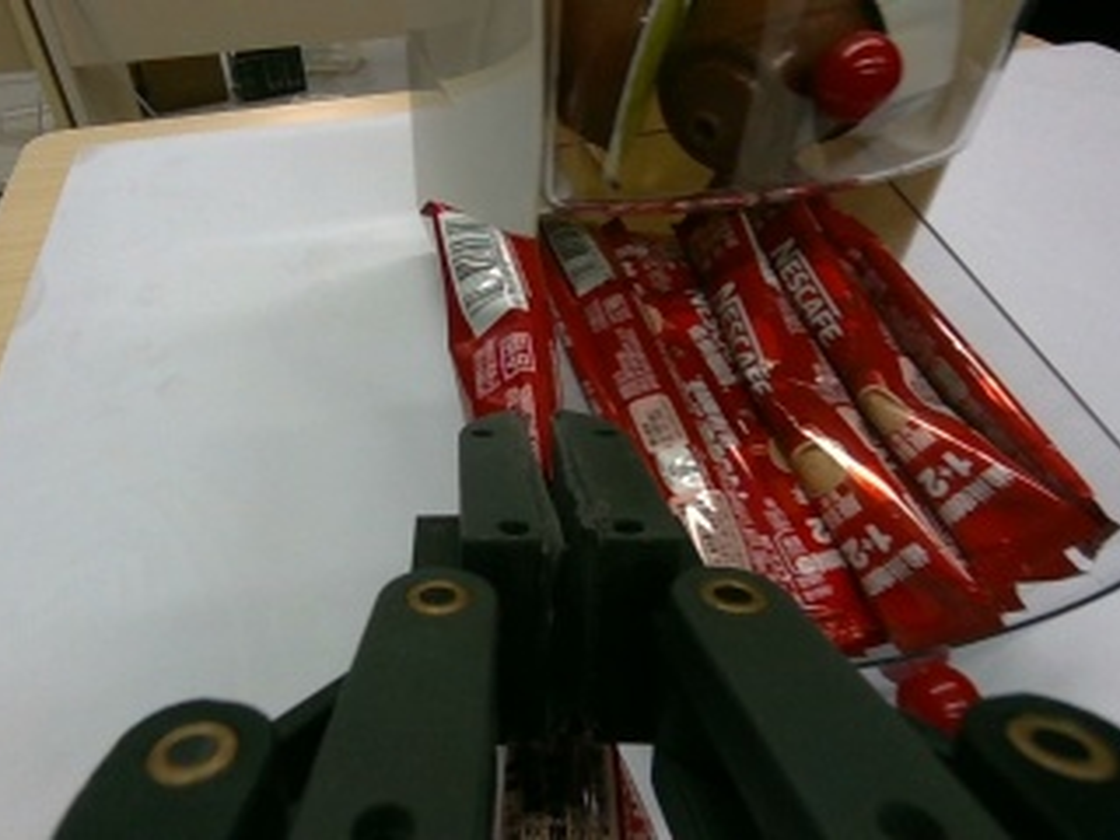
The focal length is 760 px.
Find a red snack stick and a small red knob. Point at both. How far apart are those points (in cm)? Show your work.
Red snack stick: at (925, 596), depth ~ 17.2 cm
Small red knob: at (859, 68), depth ~ 15.3 cm
Difference in the image plane ~ 11.4 cm
Depth difference = 17.2 - 15.3 = 1.9 cm
Total distance = sqrt(difference in the image plane**2 + depth difference**2) = sqrt(11.4**2 + 1.9**2) = 11.6 cm
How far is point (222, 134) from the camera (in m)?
0.46
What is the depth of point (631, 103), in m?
0.17
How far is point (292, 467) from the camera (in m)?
0.27
